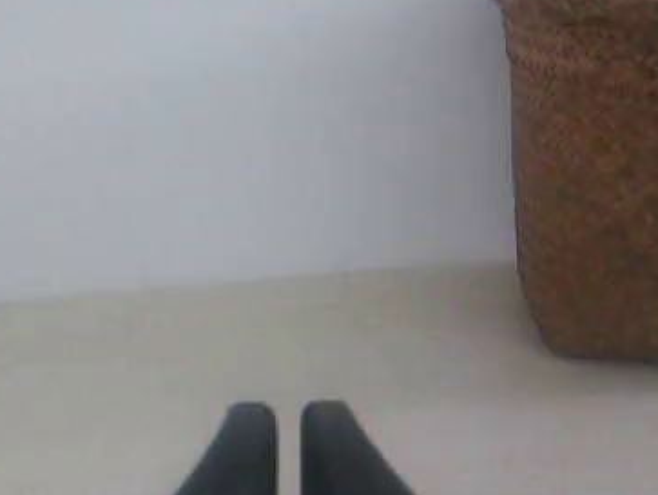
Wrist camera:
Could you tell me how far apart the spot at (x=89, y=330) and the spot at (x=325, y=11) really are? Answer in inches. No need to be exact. 11 inches
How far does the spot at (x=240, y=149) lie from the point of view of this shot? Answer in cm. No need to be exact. 66 centimeters
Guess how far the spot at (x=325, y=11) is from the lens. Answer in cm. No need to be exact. 62 centimeters
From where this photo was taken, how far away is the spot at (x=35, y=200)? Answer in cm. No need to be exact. 66 centimeters
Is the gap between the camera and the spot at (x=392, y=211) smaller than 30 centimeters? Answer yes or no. no
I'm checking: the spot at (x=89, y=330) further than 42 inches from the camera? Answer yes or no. no
